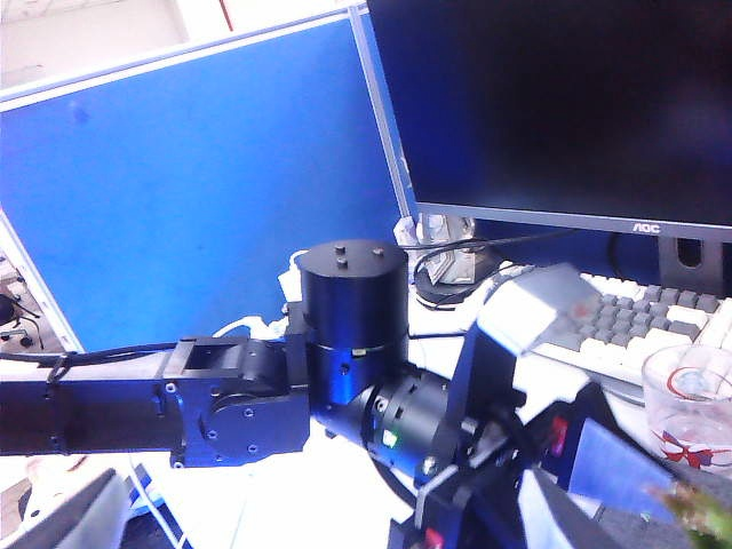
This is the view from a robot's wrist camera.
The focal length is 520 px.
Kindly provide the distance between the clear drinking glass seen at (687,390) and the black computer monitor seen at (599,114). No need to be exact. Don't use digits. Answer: Twenty-six centimetres
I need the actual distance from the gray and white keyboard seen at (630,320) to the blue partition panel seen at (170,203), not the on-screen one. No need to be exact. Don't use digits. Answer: Sixty-two centimetres
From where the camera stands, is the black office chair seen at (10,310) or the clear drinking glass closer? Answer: The clear drinking glass
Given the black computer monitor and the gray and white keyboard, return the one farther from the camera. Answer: The gray and white keyboard
